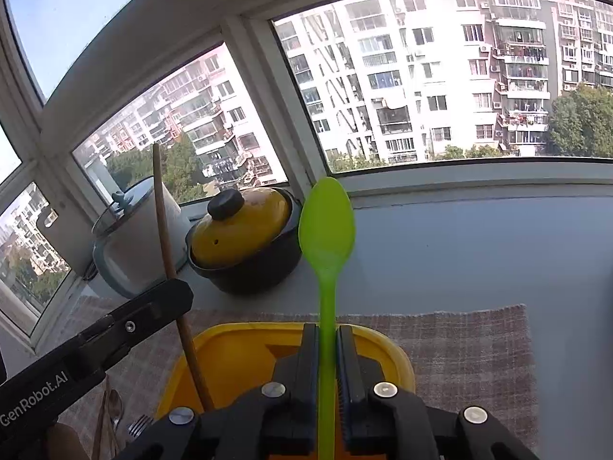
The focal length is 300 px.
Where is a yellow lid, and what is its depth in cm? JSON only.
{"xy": [240, 223], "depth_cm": 35.3}
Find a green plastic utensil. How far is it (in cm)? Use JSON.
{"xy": [325, 229], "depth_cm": 13.1}
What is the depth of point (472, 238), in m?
0.347
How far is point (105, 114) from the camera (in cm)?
44.7
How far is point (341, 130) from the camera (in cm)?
43.8
